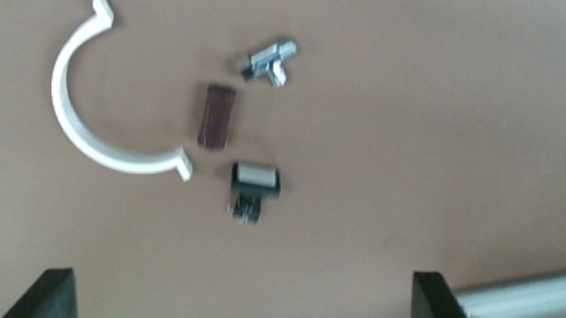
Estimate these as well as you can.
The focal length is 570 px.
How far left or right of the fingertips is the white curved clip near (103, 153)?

0.17 m left

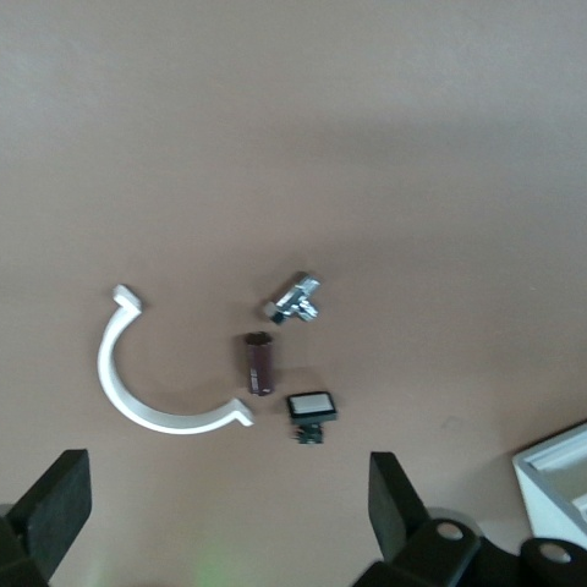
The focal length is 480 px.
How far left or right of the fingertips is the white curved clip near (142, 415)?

0.11 m left

